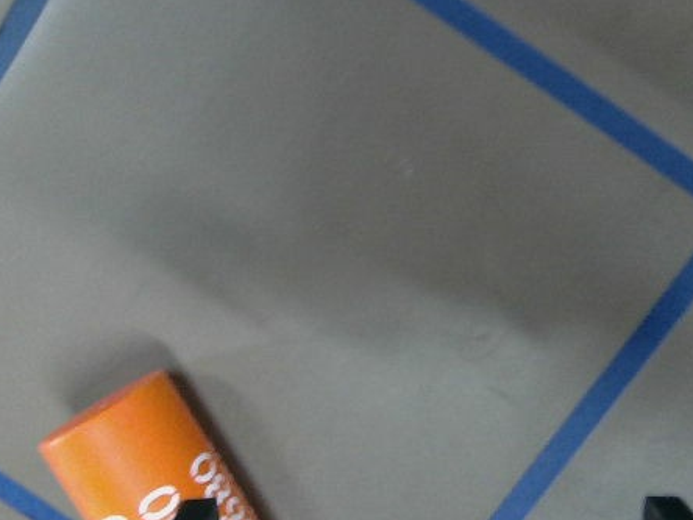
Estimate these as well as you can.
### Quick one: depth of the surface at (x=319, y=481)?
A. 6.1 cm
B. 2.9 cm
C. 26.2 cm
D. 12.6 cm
C.

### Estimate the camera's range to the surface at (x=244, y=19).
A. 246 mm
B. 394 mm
A.

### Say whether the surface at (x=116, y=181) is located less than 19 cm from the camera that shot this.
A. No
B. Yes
A.

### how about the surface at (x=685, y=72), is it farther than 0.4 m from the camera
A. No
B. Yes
A.

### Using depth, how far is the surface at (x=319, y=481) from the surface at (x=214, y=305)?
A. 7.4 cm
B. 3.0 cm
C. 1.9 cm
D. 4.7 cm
A.

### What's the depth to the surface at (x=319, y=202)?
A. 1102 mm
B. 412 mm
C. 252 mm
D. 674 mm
C.

